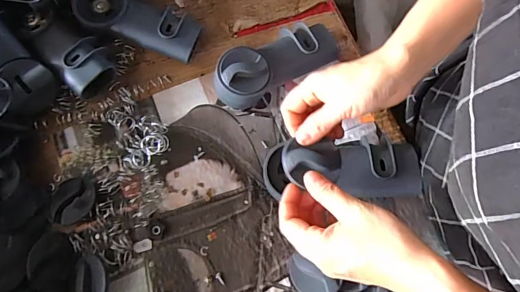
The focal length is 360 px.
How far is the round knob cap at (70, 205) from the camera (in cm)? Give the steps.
Edges: (73, 177), (73, 225)
Real size ≈ 5.5 cm
Apparent size = 225 − 177 = 48 px
Distance = focal length × real size / apparent size = 360 × 5.5 / 48 = 41.2 cm
